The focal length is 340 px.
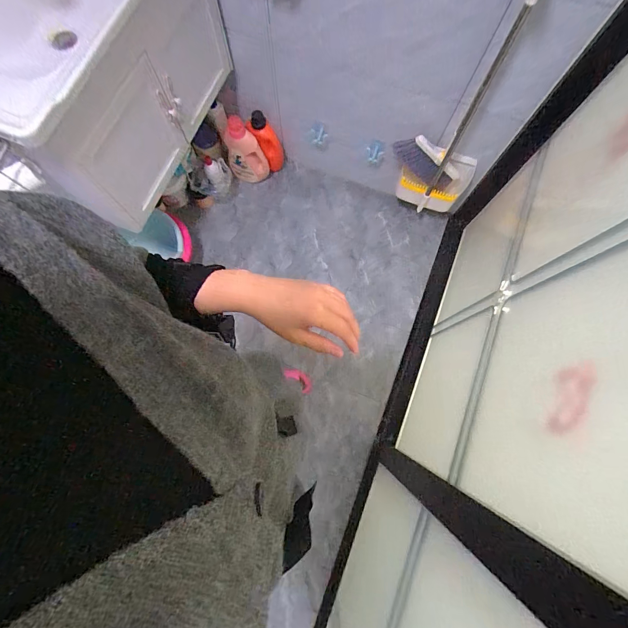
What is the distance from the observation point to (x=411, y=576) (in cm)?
69.4

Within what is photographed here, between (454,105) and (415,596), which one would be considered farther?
(454,105)

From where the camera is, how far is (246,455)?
0.27m

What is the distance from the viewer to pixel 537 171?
0.97 m

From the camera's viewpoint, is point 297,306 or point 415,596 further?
point 415,596

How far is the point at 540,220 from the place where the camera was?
1.11 m

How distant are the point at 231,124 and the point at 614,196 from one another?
1.23 meters

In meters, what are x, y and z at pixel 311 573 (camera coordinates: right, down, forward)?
(-0.008, 0.961, 1.253)

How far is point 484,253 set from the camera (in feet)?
4.15

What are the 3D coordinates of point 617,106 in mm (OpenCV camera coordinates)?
(672, -458, 748)

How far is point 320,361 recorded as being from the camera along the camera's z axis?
1369 mm

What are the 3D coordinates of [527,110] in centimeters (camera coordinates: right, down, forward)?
(57.8, -55.2, 91.7)

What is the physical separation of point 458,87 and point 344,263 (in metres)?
0.70

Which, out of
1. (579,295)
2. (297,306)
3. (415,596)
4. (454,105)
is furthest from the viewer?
(454,105)

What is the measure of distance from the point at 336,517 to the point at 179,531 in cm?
128.0

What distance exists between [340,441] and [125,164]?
121.9 cm

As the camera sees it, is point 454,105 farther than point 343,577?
No

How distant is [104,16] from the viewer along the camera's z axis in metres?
0.74

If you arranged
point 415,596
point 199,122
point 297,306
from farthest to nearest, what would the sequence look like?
point 199,122
point 415,596
point 297,306

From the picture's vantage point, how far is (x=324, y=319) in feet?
1.17

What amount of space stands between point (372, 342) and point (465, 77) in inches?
35.60

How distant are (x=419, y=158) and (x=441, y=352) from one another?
683 mm

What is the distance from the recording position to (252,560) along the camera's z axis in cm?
23.3
